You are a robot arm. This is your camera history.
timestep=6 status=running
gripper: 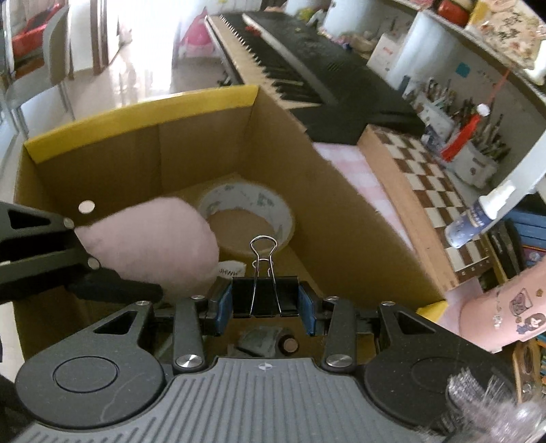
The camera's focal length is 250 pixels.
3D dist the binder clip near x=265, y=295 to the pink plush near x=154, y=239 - 2.9 inches
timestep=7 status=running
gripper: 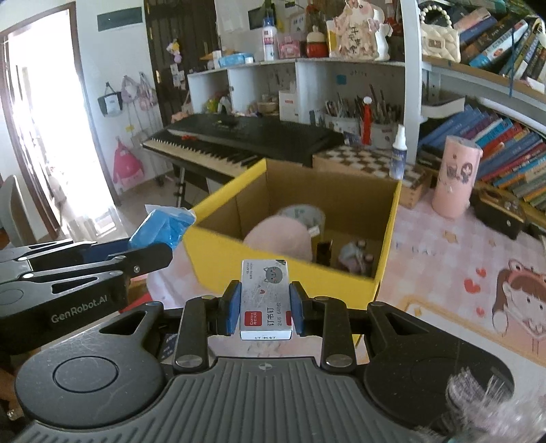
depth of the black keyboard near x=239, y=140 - 31.6 inches
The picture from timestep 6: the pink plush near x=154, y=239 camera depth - 5.7 inches
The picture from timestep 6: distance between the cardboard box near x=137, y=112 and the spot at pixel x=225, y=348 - 7.8 inches
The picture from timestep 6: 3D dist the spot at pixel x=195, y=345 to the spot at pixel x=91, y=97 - 89.6 inches
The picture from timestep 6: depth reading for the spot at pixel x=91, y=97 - 59.8 inches
